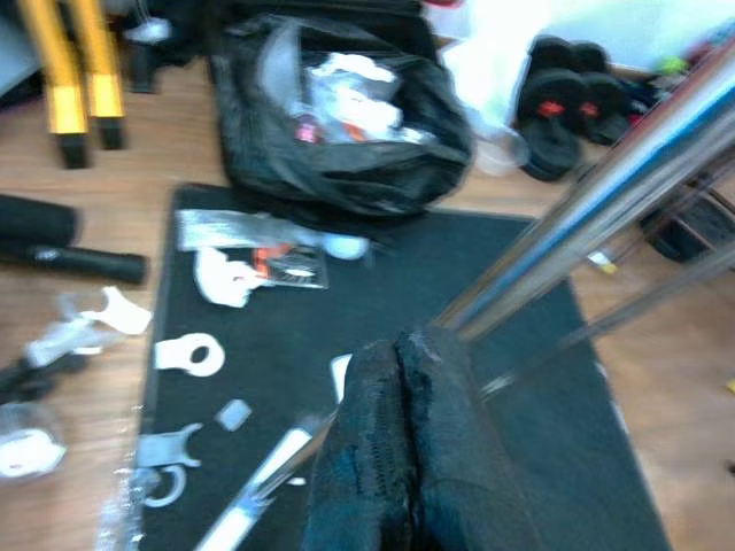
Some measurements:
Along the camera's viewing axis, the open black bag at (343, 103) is 0.865 m out.
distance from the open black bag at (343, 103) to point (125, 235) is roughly 0.459 m
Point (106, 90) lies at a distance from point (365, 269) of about 0.621 m.
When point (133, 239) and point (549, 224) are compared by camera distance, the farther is point (133, 239).
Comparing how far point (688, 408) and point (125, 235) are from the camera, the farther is point (688, 408).
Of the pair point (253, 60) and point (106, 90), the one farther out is point (106, 90).
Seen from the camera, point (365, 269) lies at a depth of 0.923 m.
